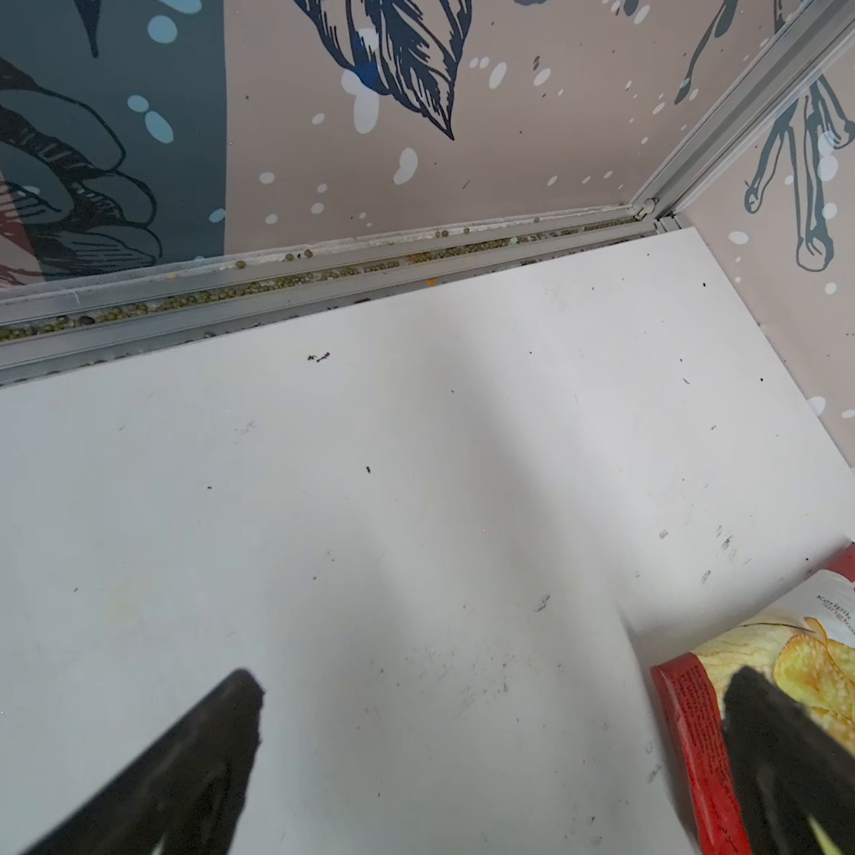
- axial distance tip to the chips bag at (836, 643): 13.9cm
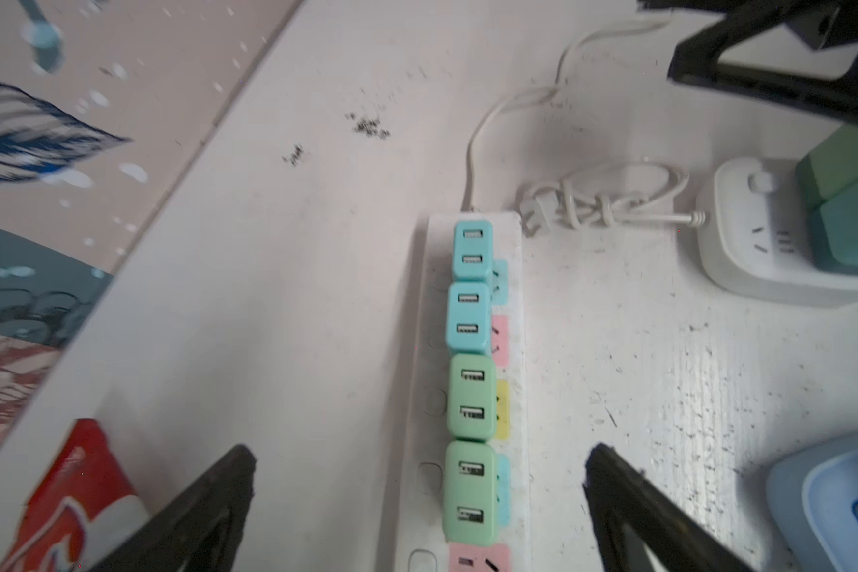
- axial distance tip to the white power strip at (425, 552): 4.1cm
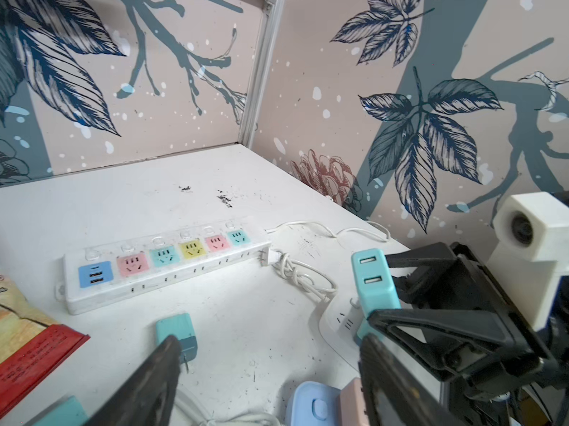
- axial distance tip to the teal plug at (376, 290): 6.7cm
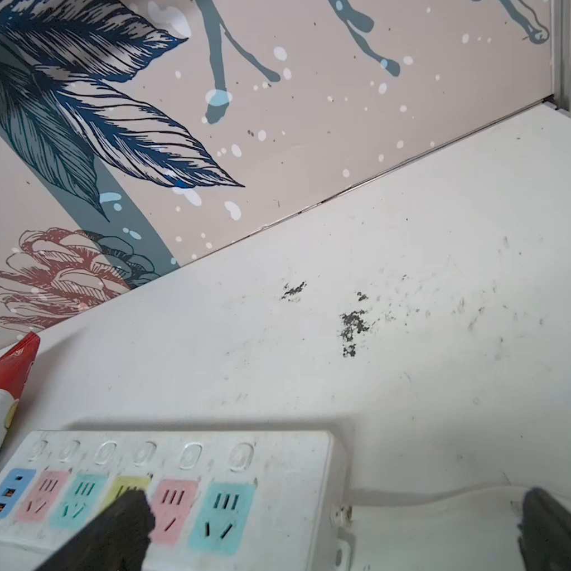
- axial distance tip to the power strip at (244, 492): 8.6cm
